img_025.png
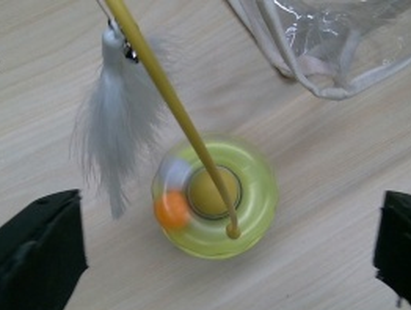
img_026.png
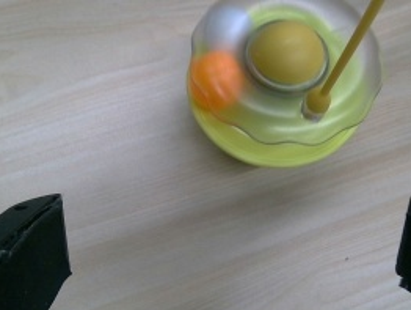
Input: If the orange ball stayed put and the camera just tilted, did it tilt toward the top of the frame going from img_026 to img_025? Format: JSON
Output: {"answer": "yes"}
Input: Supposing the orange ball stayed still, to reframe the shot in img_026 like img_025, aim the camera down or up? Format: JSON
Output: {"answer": "up"}
